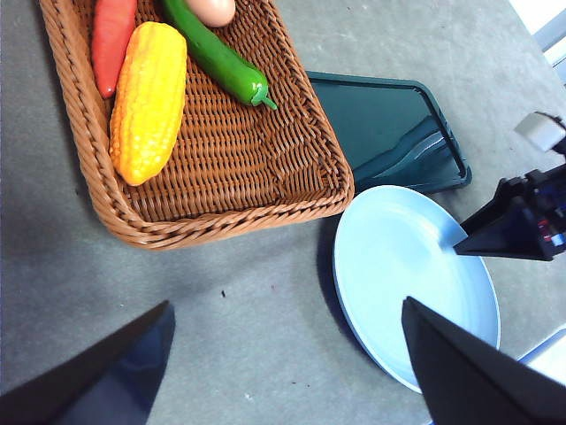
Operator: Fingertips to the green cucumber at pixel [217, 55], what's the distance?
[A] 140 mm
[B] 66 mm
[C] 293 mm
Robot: C
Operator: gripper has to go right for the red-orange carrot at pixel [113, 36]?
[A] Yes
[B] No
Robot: B
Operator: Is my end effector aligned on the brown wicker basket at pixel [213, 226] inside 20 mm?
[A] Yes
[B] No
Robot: B
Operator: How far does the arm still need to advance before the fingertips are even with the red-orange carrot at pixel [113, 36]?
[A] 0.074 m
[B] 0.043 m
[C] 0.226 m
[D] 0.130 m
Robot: C
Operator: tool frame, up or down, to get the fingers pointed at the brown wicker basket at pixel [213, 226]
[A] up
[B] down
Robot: B
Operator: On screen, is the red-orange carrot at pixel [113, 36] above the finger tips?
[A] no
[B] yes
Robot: B
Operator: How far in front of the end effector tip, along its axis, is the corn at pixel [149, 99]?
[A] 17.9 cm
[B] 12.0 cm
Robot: A
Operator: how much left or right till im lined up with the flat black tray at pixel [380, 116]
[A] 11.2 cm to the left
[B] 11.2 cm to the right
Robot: B
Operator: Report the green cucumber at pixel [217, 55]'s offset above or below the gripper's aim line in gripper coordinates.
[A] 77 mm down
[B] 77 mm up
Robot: B
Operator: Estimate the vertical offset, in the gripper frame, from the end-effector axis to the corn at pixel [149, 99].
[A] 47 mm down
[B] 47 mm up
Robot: B
